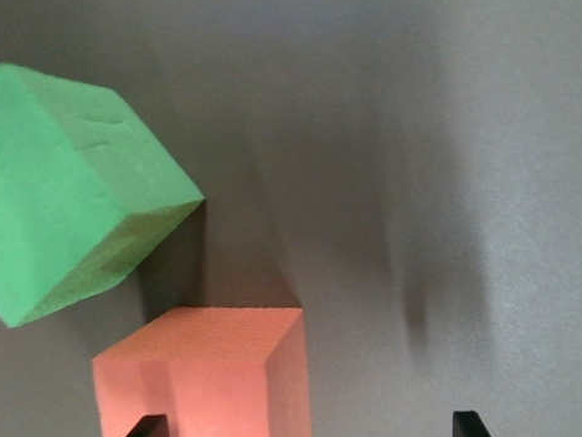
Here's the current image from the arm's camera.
Does the green block @ (63, 191) need to be pushed right or left to be horizontally centred in the photo? right
Toward the green block @ (63, 191): must the orange block @ (223, 371) shift left or right in the frame? left
Considering only the vertical axis of the image, is the green block @ (63, 191) down or up from the orange block @ (223, 371)? up
